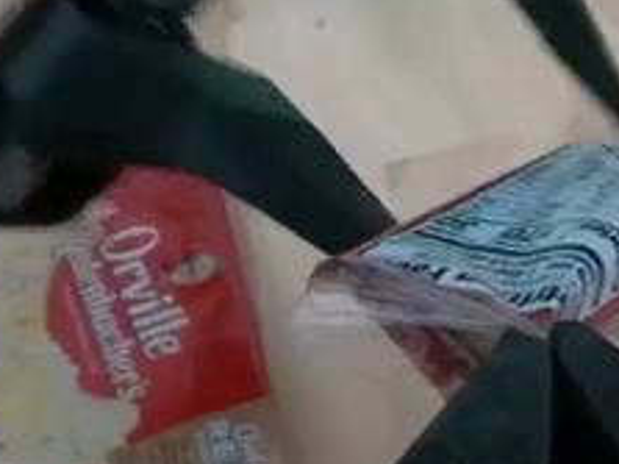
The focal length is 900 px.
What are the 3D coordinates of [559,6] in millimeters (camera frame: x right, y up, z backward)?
(40, 36, -138)

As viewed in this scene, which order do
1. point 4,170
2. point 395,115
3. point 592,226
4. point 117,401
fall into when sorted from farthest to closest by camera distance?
point 395,115 > point 117,401 > point 4,170 > point 592,226

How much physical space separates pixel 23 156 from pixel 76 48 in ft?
0.12

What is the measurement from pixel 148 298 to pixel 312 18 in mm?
139

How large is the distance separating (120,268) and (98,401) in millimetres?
45

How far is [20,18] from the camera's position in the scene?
0.17 metres

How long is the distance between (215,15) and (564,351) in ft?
0.99

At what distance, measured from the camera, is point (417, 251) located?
127 millimetres

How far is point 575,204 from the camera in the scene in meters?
0.15

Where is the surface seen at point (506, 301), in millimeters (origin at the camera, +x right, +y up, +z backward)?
(27, -9, -119)

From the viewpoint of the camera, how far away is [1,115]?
0.17m

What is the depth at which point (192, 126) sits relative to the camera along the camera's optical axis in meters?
0.16

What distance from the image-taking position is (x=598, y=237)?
0.14 meters

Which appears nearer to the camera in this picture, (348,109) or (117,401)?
(117,401)

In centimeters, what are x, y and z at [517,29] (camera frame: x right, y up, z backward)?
(7.7, 7.5, -32.0)

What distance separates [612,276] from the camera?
13.4 cm

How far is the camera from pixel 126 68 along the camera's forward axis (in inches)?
6.25

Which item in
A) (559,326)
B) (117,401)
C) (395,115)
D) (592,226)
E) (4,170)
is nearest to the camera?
(559,326)

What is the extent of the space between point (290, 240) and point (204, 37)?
116 millimetres

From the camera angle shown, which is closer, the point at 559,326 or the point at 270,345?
the point at 559,326

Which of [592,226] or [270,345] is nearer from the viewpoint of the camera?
[592,226]

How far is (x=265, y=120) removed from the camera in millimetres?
165

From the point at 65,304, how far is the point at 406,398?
0.348 feet
